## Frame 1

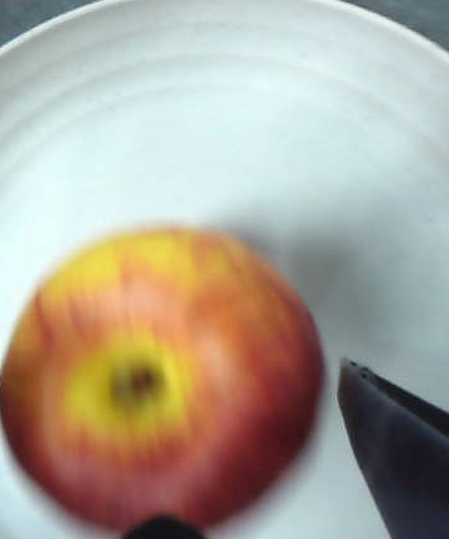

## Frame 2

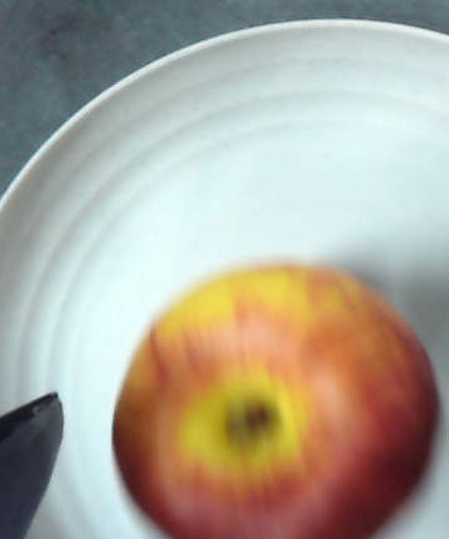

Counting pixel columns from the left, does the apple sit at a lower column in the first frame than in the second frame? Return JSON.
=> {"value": "yes"}
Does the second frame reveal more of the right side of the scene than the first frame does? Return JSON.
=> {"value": "no"}
